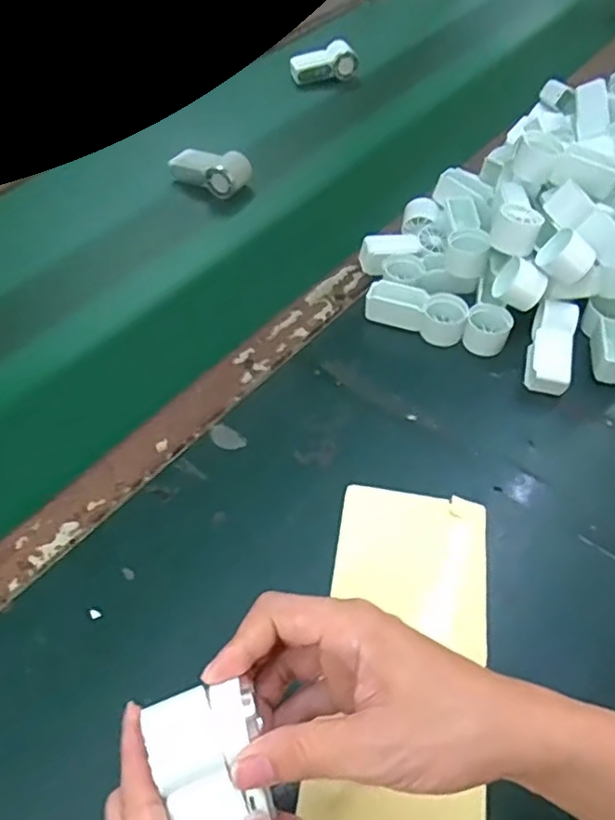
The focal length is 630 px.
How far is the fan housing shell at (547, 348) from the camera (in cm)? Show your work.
Opposite edges: (556, 301), (545, 394)
Physical span ~ 8.3 cm
Span in pixels = sqrt((556 - 545)**2 + (394 - 301)**2) = 94 px
Distance = focal length * physical span / span in pixels = 630 * 8.3 / 94 = 55.6 cm
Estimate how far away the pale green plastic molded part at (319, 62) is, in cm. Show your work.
Opposite edges: (292, 78), (355, 53)
Physical span ~ 10.0 cm
Span in pixels = sqrt((355 - 292)**2 + (78 - 53)**2) = 68 px
Distance = focal length * physical span / span in pixels = 630 * 10.0 / 68 = 92.6 cm
